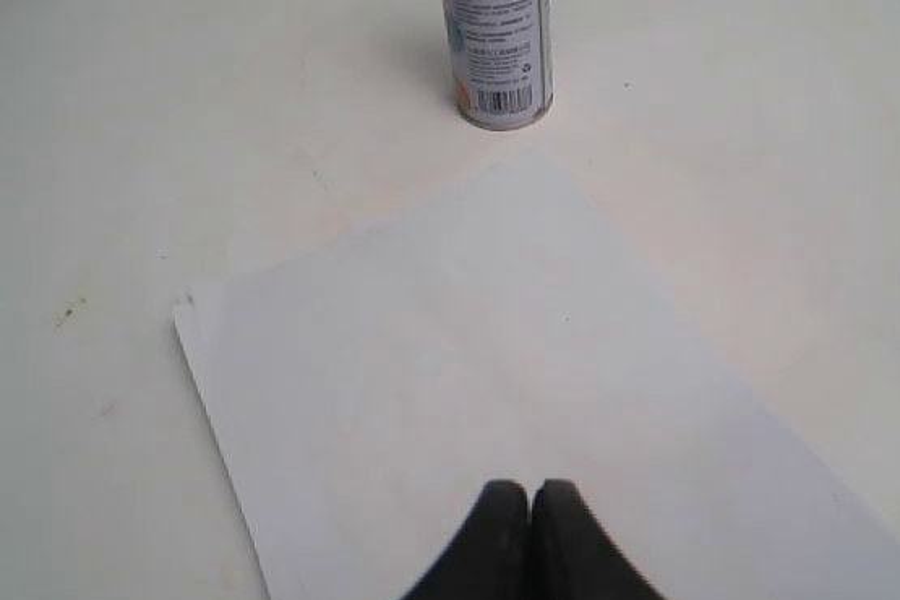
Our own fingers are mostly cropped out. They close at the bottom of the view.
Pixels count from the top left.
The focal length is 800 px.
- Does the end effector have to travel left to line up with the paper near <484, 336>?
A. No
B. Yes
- B.
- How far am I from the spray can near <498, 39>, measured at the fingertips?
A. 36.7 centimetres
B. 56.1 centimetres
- A.
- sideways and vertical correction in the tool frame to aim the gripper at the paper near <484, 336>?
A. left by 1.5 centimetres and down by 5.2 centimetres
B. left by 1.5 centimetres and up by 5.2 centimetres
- A.
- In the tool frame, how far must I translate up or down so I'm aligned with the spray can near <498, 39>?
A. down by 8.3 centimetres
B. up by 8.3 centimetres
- B.
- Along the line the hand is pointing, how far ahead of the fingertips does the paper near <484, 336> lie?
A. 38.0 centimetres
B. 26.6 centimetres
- B.
